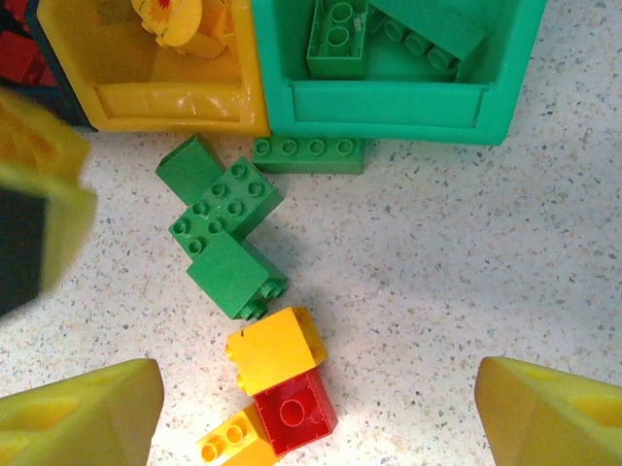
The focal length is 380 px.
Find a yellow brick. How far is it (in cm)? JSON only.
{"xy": [236, 444], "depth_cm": 18.2}
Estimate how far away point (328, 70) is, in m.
0.222
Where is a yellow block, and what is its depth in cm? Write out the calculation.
Position in the image: (282, 347)
Endpoints: (261, 320), (287, 379)
Size in the image = √((287 - 261)² + (379 - 320)²) = 64 px
True size ≈ 3.1 cm
Distance from the camera = focal length × true size / size in the image = 380 × 3.1 / 64 = 18.4 cm
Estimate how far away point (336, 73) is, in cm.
22.3
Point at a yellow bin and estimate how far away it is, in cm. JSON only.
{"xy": [95, 58], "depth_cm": 22.5}
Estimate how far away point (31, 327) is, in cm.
26.2
